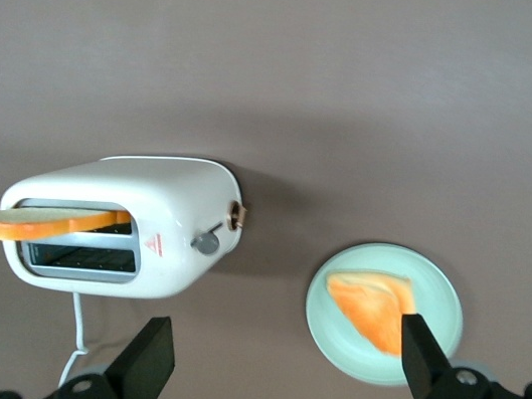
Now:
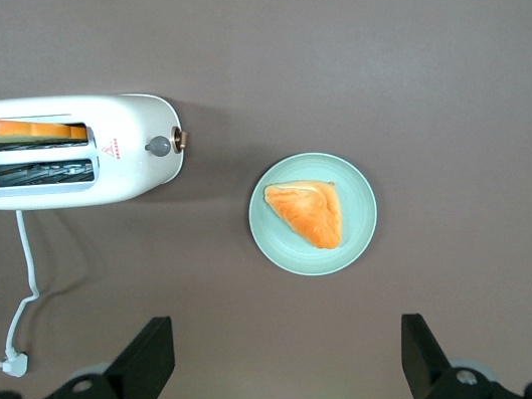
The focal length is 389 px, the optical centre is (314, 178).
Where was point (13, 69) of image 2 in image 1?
[83, 121]
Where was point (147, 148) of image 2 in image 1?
[192, 243]
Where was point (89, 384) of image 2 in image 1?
on the gripper
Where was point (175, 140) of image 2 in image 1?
[232, 217]
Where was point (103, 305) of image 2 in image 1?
hidden
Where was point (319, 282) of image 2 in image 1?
[380, 386]
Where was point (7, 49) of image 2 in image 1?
[80, 101]
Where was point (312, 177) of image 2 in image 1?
[384, 269]
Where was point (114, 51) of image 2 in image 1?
[179, 109]
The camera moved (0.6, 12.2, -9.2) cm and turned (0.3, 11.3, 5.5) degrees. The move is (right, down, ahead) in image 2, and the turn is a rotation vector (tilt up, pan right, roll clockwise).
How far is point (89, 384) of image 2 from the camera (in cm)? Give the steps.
In image 1: it moves with the camera, so can't triangulate
Depth: about 9.4 cm
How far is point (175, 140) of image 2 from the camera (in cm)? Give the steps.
In image 1: (232, 217)
Lens distortion: small
Without the rotation = (232, 217) rotated by (-0.3, -11.3, -5.5) degrees = (152, 234)
Parallax in y = 234 - 140 = 94 px
Pixels from centre = 234 - 178 = 56 px
Depth = (focal length * move down - pixels from centre * move ahead) / parallax = (389 * 12.2 - 56 * (-9.2)) / 94 = (4745.8 - (-515.2)) / 94 = 5261 / 94 = 56.0 cm
